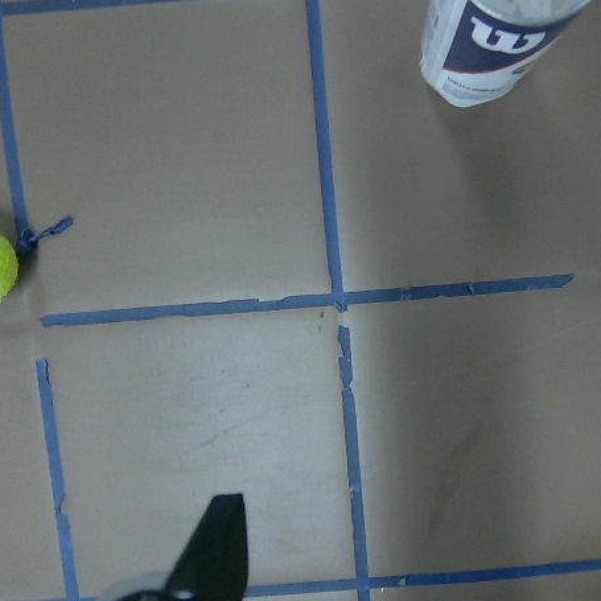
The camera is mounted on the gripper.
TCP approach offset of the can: 0.129 m
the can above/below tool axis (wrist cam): up: 0.164 m
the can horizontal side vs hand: right
